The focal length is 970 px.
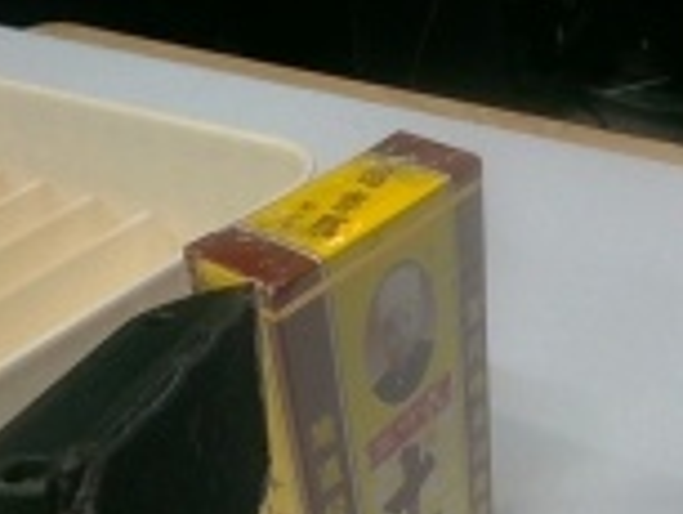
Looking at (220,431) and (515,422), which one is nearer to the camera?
(220,431)

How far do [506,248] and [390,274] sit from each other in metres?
0.216

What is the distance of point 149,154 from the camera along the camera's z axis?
316 millimetres

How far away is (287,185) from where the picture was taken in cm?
28.6

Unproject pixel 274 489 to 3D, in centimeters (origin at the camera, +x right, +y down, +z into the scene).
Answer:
(-1.2, 4.6, 19.7)

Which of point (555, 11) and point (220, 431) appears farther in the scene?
point (555, 11)

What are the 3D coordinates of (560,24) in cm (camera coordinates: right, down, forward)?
(45.4, -48.2, 198.1)

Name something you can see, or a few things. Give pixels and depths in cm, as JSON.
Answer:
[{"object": "box", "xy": [381, 413], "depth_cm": 19.9}]

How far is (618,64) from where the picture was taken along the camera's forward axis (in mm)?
2000

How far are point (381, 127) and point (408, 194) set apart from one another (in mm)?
332

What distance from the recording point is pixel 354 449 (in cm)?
19.6

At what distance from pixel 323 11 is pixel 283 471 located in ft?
5.976

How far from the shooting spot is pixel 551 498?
0.275 metres

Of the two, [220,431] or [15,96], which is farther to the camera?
[15,96]

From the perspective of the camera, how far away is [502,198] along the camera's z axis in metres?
0.433

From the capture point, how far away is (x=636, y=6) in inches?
76.50

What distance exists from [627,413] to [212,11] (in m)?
1.515

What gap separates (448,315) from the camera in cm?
20.6
